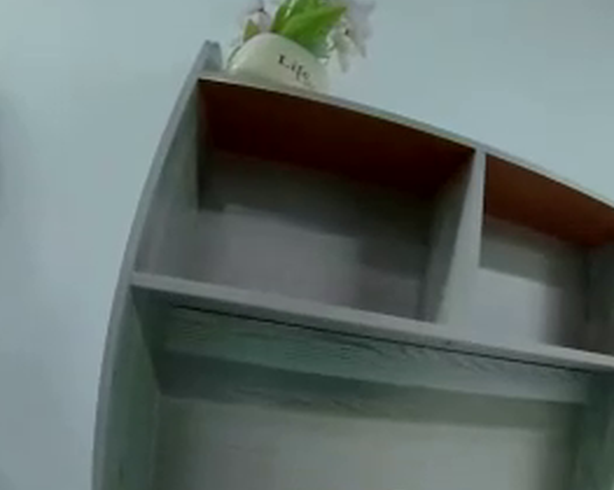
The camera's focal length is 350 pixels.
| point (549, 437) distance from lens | 383 mm |
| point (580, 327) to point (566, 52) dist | 664 mm |
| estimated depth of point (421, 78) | 575 mm |
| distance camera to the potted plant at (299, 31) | 409 mm |
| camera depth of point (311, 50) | 425 mm |
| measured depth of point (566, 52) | 670 mm |
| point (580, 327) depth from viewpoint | 447 mm |
